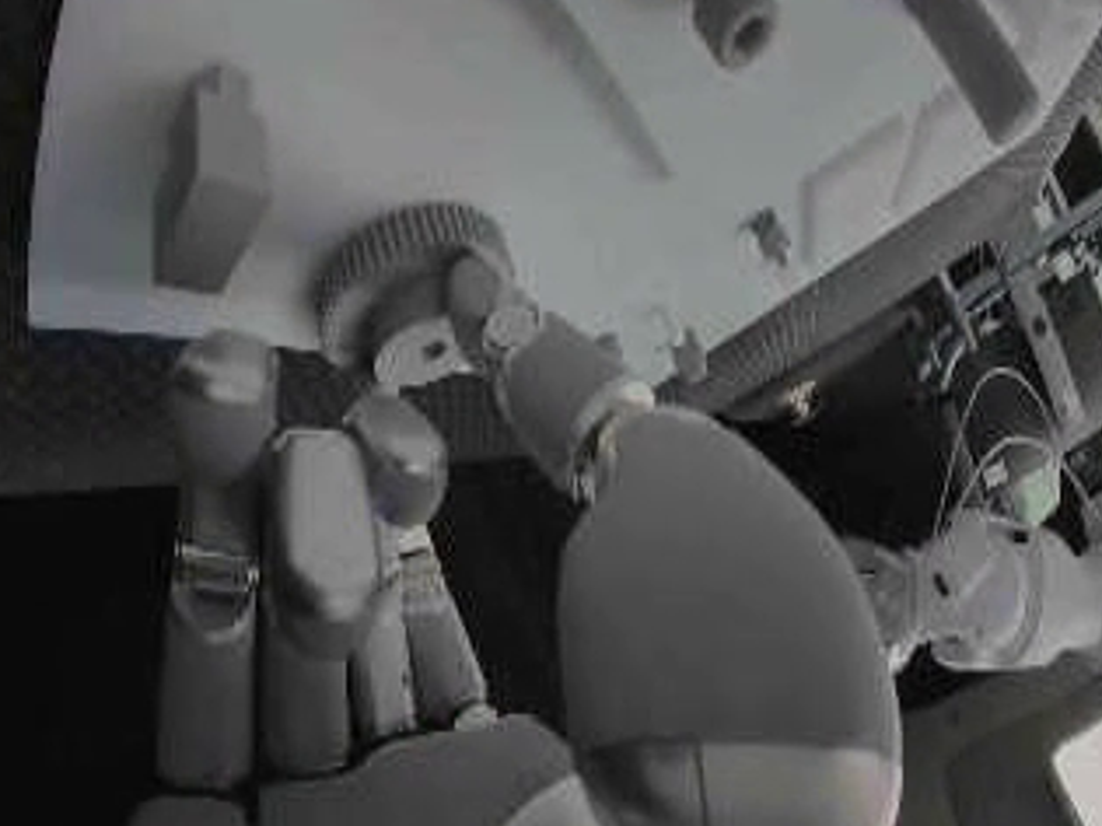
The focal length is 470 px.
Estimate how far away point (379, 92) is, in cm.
8.3
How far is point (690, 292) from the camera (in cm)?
23.3
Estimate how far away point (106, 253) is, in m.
0.08
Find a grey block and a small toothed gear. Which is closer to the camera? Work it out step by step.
Grey block: at (204, 176), depth ≈ 5.4 cm
Small toothed gear: at (390, 264), depth ≈ 11.2 cm
Depths: 5.4 < 11.2
Closer: grey block
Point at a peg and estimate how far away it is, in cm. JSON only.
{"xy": [725, 1], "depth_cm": 5.8}
